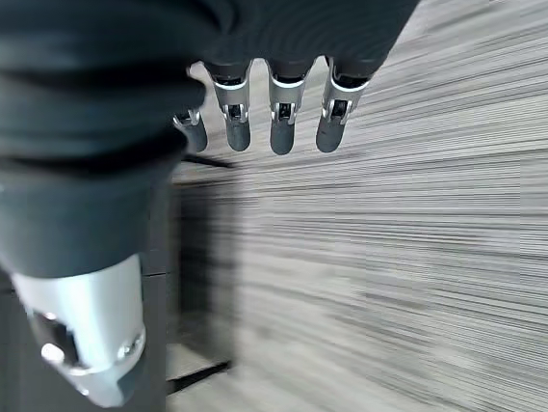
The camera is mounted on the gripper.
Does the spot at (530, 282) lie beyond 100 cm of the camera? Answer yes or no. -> no
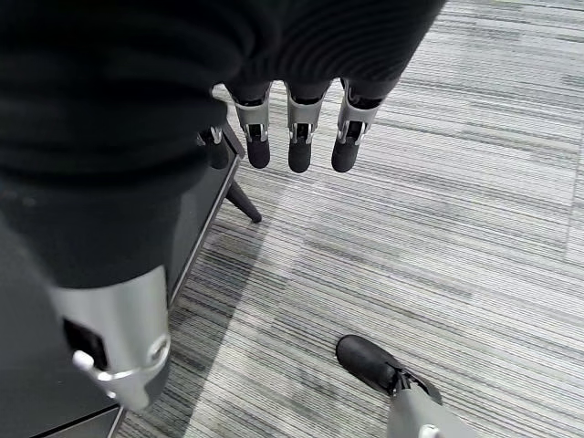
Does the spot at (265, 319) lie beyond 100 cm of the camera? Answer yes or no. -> no
